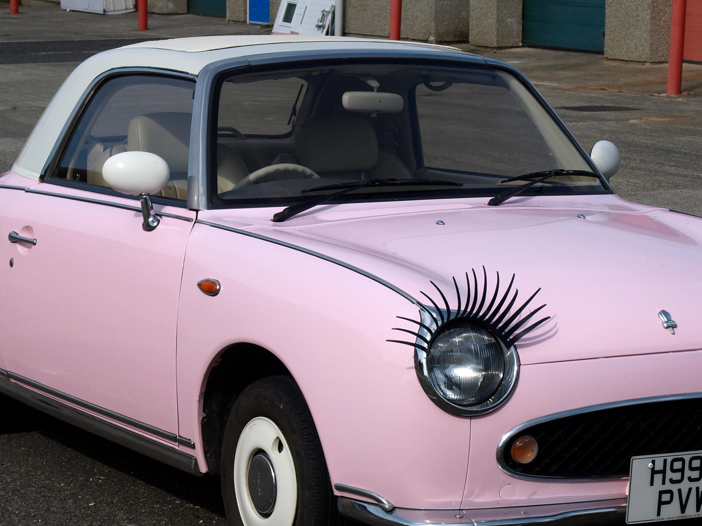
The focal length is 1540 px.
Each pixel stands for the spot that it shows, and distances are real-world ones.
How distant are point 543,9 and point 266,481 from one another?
20710 mm

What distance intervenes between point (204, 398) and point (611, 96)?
14491 mm

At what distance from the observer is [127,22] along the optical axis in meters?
31.7

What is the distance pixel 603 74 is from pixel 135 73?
636 inches

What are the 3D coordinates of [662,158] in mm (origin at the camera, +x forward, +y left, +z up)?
(12982, -2639, 890)

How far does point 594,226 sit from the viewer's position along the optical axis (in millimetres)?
4521

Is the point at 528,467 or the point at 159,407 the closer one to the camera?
the point at 528,467

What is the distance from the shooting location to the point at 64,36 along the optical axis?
27942mm

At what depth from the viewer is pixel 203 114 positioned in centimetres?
473

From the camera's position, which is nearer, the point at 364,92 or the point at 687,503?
the point at 687,503

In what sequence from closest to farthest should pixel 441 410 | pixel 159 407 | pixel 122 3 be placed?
pixel 441 410 < pixel 159 407 < pixel 122 3

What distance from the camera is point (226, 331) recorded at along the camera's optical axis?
4.21m

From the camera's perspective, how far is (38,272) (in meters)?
5.10

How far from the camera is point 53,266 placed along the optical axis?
5018 millimetres

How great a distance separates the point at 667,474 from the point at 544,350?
46cm

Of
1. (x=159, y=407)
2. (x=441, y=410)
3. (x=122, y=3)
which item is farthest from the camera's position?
(x=122, y=3)

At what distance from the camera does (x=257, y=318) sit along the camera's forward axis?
411 centimetres

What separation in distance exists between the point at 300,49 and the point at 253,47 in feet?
0.51

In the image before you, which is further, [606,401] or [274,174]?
[274,174]

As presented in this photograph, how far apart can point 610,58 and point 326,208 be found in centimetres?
1826

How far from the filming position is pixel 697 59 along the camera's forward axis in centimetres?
2144

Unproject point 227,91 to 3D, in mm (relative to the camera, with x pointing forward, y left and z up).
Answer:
(4802, 381, 532)

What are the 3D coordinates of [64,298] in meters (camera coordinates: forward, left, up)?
(4.95, 0.91, -0.11)
